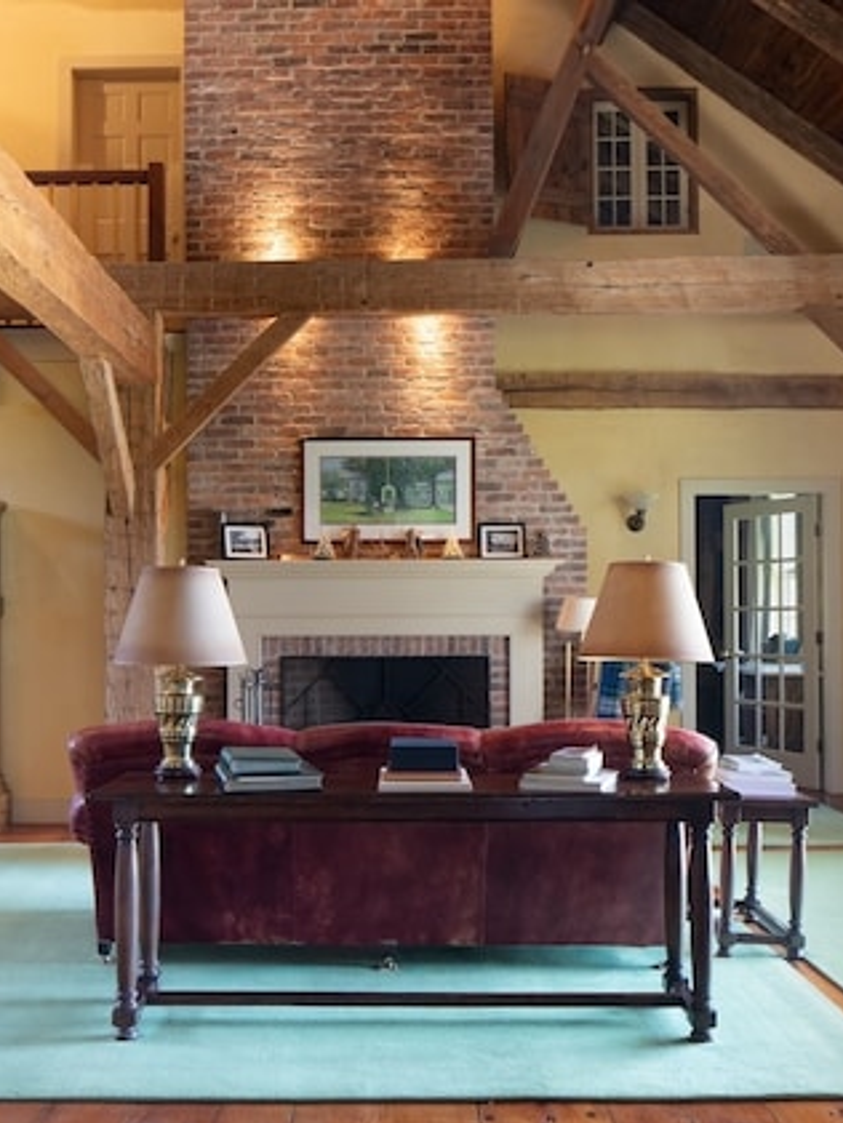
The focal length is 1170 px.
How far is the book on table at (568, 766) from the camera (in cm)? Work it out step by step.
Edge pixels: (521, 776), (618, 778)
Actual size ≈ 27.9 cm
Size in the image = √((618 - 521)² + (778 - 776)²) = 97 px
Distance = focal length × actual size / size in the image = 1170 × 27.9 / 97 = 336.5 cm
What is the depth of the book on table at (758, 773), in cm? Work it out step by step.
Edge pixels: (718, 774), (792, 776)
Actual size ≈ 25.8 cm
Size in the image = √((792 - 718)² + (776 - 774)²) = 74 px
Distance = focal length × actual size / size in the image = 1170 × 25.8 / 74 = 407.9 cm
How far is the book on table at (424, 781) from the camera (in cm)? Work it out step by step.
Edge pixels: (377, 779), (471, 781)
Actual size ≈ 27.4 cm
Size in the image = √((471 - 377)² + (781 - 779)²) = 94 px
Distance = focal length × actual size / size in the image = 1170 × 27.4 / 94 = 341.0 cm
